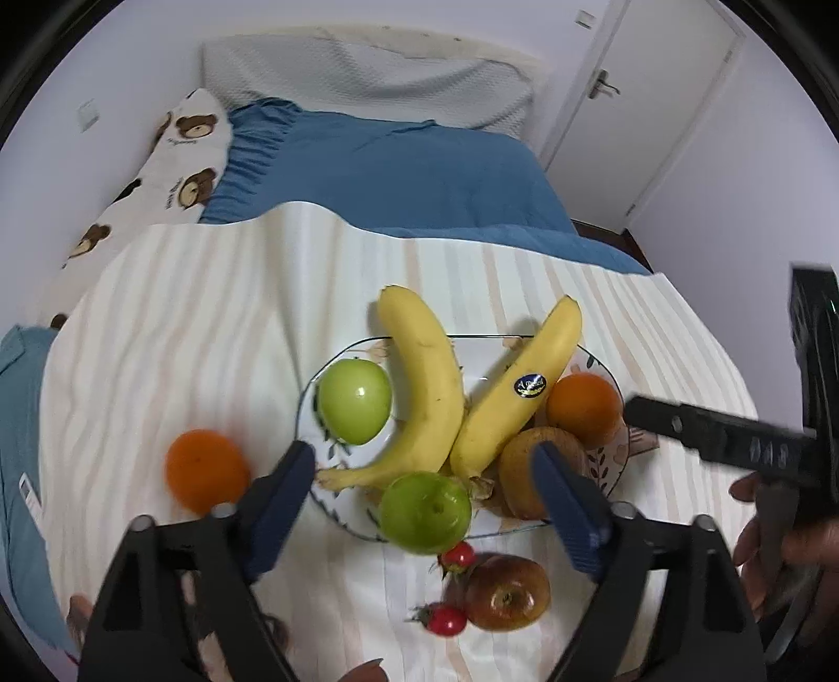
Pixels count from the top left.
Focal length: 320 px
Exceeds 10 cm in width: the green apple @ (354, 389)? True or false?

False

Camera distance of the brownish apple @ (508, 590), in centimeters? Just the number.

16.8

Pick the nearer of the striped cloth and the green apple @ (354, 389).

green apple

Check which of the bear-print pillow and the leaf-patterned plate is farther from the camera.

bear-print pillow

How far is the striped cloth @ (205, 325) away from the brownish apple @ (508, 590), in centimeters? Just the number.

31.9

